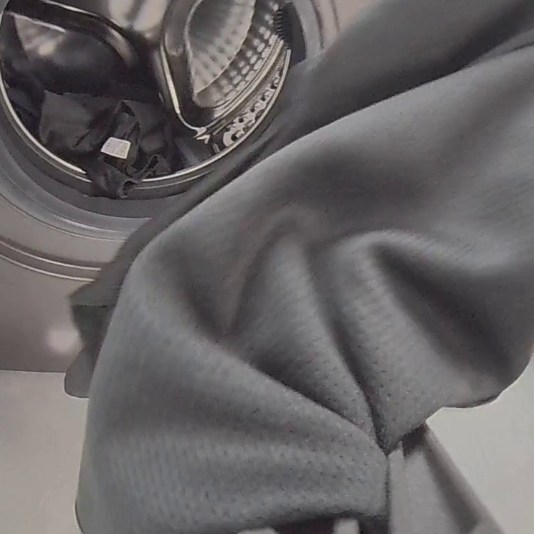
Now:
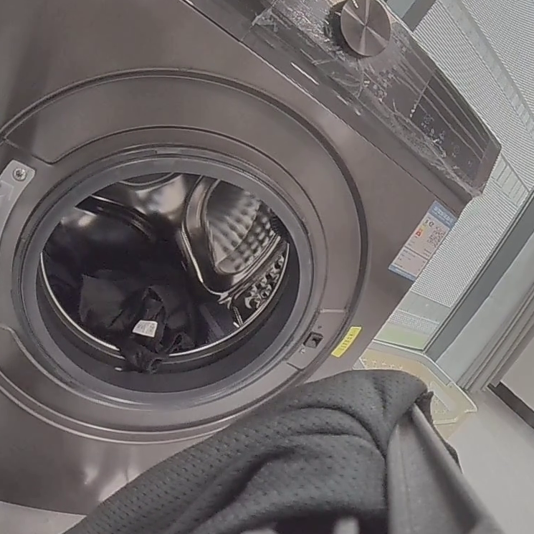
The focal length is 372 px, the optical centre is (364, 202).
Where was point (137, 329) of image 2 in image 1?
[106, 148]
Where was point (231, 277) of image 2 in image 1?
[211, 111]
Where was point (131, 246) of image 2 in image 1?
[100, 70]
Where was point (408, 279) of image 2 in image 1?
hidden
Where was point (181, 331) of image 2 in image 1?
[157, 154]
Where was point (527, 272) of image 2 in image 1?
hidden
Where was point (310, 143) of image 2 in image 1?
out of view
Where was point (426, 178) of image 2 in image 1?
out of view
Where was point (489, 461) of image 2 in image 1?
hidden
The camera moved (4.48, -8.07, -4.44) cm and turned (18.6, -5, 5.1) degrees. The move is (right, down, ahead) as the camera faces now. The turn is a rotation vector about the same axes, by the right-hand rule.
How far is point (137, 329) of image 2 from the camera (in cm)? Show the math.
In image 1: (106, 148)
Lens distortion: too large to triangulate
Estimated depth ≈ 43.5 cm
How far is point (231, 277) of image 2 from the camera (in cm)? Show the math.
In image 1: (211, 111)
Lens distortion: too large to triangulate
Estimated depth ≈ 72.0 cm
